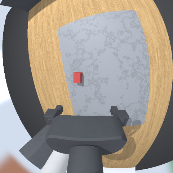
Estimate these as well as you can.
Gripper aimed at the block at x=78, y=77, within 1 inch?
No.

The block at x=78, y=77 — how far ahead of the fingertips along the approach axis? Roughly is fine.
About 17 centimeters along the axis.

